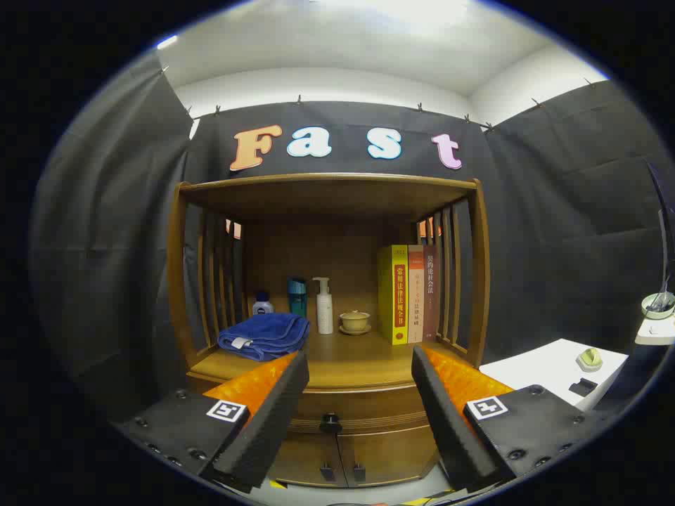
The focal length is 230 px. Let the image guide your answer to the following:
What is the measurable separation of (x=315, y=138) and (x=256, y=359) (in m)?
1.00

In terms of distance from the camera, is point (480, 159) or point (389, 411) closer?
point (389, 411)

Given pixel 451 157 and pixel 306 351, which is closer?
pixel 306 351

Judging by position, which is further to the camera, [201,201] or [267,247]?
[267,247]

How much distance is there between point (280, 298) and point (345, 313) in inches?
8.20

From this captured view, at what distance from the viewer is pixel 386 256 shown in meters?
0.59

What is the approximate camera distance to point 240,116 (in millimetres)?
922

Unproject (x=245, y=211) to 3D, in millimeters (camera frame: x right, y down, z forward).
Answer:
(-238, -121, 550)

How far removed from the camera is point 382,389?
1.045 feet

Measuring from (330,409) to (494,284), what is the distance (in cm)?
102.3

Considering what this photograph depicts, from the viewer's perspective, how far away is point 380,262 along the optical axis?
0.65 metres

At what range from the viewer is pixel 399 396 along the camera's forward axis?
31.8 centimetres

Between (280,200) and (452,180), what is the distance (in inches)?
13.93

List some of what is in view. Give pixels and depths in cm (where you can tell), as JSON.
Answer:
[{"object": "teal bottle", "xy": [297, 296], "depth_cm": 62.9}, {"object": "little jar", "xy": [263, 304], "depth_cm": 64.3}, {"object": "white pump bottle", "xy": [324, 306], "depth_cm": 64.9}, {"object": "countertop", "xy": [354, 365], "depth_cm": 41.2}, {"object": "white table", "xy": [550, 369]}, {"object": "folded blue towel", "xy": [264, 336], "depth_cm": 45.0}]

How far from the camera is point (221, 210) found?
20.31 inches

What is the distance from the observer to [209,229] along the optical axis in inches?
19.53

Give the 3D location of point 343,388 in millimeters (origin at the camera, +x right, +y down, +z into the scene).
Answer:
(4, 265, 331)

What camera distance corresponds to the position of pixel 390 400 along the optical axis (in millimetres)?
319
